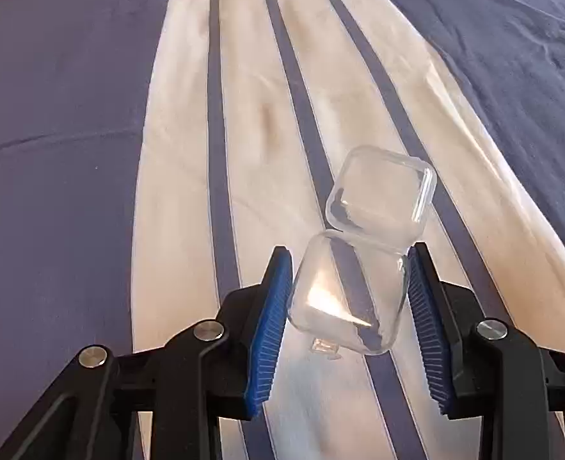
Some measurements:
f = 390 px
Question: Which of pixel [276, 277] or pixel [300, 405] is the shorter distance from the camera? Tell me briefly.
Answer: Pretty sure it's pixel [276, 277].

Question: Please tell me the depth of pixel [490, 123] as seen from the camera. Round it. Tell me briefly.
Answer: 20 cm from the camera.

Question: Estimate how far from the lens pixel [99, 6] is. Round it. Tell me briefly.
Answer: I'd say 34 cm.

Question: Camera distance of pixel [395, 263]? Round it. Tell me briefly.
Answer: Depth: 11 cm.

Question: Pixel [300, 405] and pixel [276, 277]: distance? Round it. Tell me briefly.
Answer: Roughly 7 cm.

